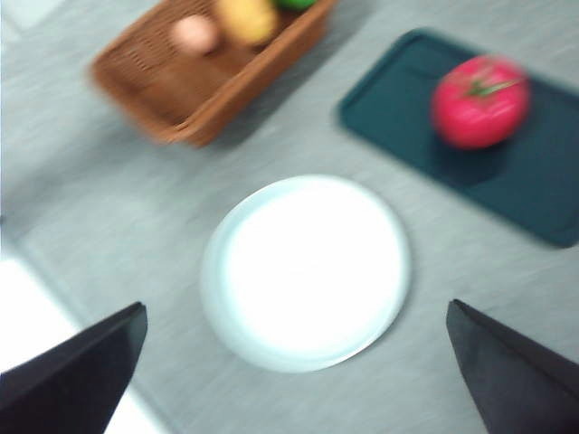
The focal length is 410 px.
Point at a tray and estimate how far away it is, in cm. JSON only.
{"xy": [523, 178], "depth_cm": 37.8}
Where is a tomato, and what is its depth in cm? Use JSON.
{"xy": [481, 99], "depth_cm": 35.3}
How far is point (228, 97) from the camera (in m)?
0.426
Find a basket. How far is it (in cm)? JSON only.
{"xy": [182, 97], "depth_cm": 51.4}
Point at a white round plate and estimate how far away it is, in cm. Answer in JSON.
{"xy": [306, 270], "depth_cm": 38.4}
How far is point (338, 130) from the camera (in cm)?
45.0
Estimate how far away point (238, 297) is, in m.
0.386
